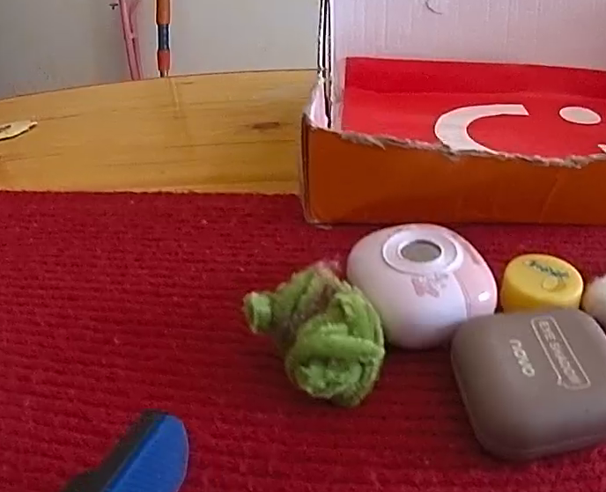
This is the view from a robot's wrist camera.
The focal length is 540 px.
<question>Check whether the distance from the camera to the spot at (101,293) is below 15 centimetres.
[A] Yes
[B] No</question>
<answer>B</answer>
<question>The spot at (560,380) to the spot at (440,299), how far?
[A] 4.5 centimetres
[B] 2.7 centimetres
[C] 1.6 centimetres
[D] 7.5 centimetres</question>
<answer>A</answer>
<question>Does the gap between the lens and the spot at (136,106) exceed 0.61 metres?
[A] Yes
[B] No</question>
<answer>B</answer>
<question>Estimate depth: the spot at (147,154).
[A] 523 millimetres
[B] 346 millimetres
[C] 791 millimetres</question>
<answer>B</answer>
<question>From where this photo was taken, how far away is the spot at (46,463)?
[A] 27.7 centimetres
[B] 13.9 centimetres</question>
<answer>B</answer>
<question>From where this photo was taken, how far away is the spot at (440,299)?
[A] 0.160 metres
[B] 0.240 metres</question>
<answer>A</answer>
